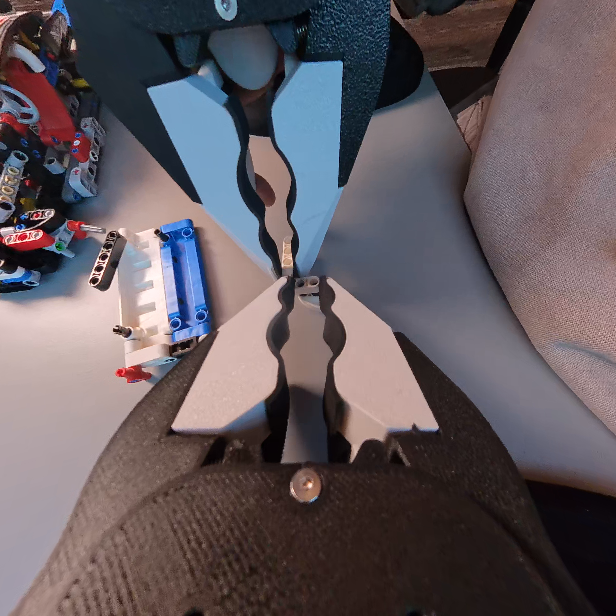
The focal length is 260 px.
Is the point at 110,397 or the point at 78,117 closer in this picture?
the point at 110,397

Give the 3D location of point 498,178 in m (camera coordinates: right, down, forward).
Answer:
(0.120, -0.082, 0.163)

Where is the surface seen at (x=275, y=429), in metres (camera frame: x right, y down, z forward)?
(-0.018, 0.067, 0.143)

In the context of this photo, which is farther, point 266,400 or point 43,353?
point 43,353

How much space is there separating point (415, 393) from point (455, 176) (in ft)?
0.655

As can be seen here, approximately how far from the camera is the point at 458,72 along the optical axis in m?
0.331

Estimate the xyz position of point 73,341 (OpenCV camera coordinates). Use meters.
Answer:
(-0.149, 0.021, 0.164)

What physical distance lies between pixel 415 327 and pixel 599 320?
0.081 metres

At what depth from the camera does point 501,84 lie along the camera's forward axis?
0.169 meters

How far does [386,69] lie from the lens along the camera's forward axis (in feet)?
0.712

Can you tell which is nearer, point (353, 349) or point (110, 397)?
point (353, 349)

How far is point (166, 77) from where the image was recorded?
8.2cm

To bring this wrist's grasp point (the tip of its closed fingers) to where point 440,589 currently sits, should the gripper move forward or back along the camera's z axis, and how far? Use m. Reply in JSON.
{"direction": "back", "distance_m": 0.114}

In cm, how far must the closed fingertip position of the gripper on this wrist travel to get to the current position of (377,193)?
10.2

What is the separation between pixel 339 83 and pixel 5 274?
216 millimetres

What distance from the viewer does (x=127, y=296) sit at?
163 mm

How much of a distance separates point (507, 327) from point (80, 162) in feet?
1.067

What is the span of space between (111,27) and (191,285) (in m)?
0.122

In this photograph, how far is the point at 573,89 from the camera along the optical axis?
0.445ft

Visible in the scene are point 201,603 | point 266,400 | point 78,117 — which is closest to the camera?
point 201,603

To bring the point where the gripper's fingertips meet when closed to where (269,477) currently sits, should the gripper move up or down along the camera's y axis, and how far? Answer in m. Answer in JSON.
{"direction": "down", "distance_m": 0.048}

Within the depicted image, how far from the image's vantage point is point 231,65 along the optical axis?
0.097 meters

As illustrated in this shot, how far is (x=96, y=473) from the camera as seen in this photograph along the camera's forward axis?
5.6 centimetres

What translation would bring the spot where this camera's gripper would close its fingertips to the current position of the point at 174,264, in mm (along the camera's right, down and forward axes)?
(-91, -15, 23)

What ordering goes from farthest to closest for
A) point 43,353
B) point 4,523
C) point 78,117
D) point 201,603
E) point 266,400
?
point 78,117
point 43,353
point 4,523
point 266,400
point 201,603

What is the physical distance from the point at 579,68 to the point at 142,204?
280 mm

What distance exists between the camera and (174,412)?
2.66 inches
